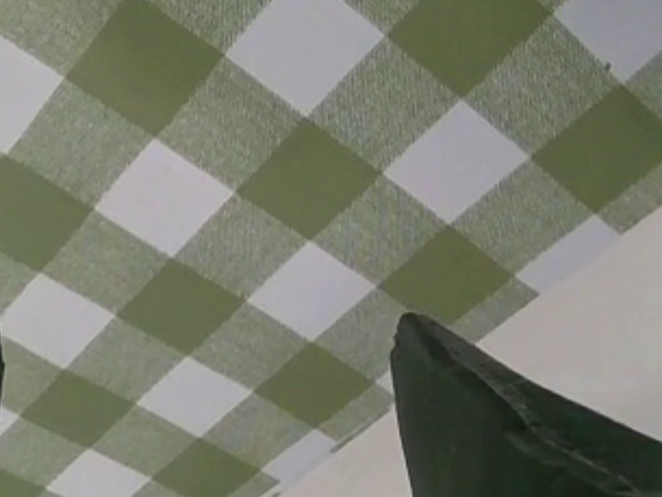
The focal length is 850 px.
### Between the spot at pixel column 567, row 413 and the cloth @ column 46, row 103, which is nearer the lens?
spot at pixel column 567, row 413

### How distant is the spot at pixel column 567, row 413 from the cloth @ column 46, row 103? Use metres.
0.127

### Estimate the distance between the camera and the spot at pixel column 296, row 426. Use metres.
0.254

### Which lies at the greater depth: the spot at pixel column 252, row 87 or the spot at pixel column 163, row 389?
spot at pixel column 163, row 389

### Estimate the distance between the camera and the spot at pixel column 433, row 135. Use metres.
0.198

